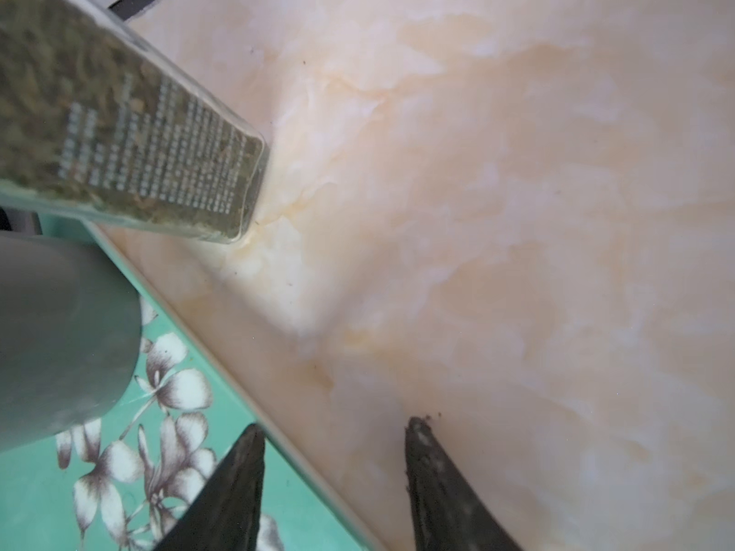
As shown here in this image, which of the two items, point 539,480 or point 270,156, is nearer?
point 539,480

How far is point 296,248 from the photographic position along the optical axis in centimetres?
11.2

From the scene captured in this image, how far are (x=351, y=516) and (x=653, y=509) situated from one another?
0.079 meters

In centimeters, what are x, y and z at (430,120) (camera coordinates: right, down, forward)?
(2.0, -4.7, 10.2)

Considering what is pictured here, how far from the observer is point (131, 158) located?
0.064m

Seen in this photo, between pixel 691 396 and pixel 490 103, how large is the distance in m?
0.087

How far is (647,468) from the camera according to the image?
88 millimetres

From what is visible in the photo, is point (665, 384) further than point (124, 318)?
No

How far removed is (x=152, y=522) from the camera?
0.122 meters

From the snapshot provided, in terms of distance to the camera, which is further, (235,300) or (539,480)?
(235,300)

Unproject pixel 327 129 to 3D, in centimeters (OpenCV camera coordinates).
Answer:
(-1.5, -5.0, 11.0)

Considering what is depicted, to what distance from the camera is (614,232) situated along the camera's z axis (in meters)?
0.090

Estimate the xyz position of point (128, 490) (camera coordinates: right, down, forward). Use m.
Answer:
(-0.103, 0.087, 0.126)

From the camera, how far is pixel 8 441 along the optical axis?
0.094m

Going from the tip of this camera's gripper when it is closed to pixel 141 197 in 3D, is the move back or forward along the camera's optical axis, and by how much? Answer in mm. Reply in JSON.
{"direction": "back", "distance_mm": 26}

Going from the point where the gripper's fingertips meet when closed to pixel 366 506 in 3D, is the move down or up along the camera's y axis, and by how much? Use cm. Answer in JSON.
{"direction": "down", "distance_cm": 2.3}

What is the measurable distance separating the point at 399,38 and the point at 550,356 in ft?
0.343

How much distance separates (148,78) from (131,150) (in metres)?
0.015

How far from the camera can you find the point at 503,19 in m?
0.097

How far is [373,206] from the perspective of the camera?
106 mm

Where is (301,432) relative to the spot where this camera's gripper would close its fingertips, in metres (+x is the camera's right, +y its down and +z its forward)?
(-0.011, 0.005, 0.013)

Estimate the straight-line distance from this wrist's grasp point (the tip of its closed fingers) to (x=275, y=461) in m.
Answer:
0.028

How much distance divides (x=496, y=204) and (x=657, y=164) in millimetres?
38

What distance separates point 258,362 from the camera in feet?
0.372

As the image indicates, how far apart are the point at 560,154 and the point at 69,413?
0.618ft
